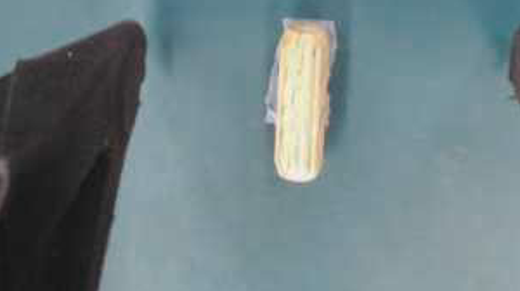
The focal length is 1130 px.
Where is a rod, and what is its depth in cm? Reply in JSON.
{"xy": [302, 97], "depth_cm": 15.1}
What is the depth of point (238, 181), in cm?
16.4
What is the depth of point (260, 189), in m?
0.164
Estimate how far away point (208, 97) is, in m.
0.160
